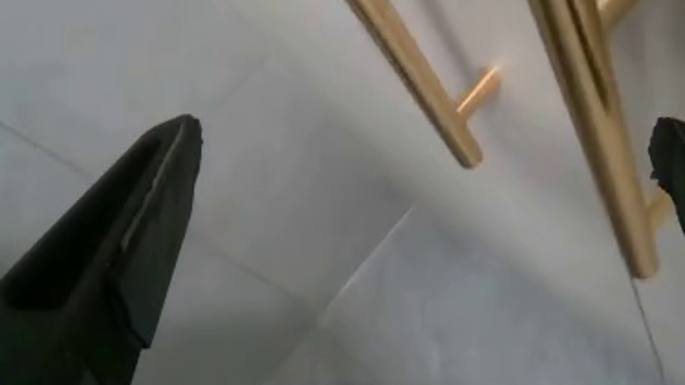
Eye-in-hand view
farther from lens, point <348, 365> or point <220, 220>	point <348, 365>
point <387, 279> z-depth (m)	0.898
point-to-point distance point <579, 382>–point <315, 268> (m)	0.373
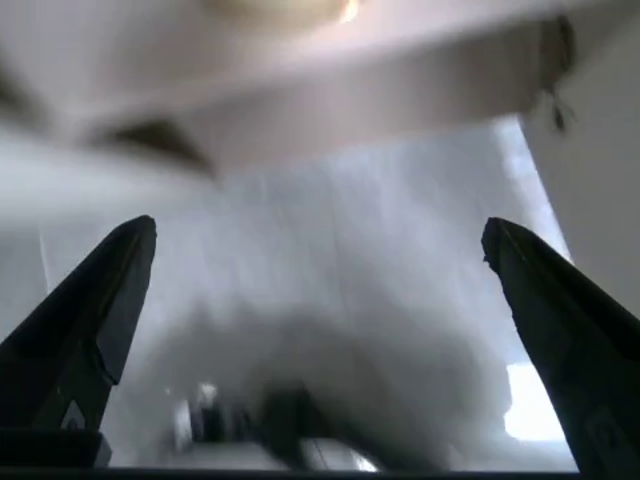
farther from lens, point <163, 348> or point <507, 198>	point <163, 348>
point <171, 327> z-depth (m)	0.745
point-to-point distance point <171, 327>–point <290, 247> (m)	0.258
